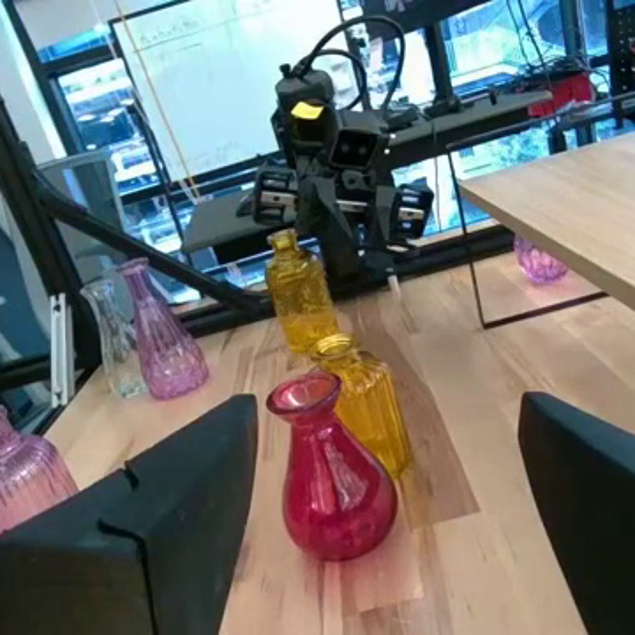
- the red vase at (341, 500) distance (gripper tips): 220 millimeters.
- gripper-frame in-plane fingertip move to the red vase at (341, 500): Left: 10 millimeters, down: 147 millimeters.
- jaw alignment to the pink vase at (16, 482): Left: 203 millimeters, down: 153 millimeters.
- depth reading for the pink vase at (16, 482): 339 millimeters.
